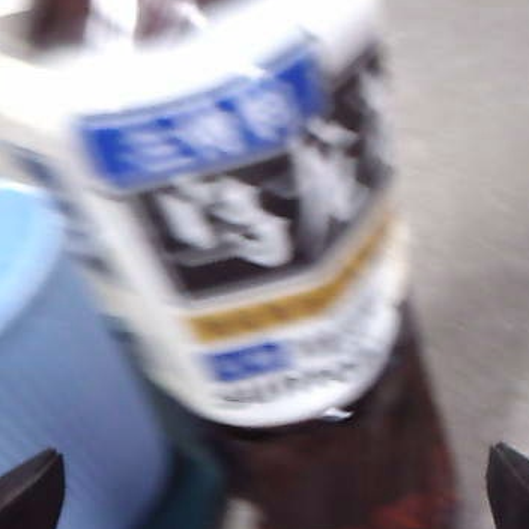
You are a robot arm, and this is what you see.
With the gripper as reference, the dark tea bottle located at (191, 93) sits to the left.
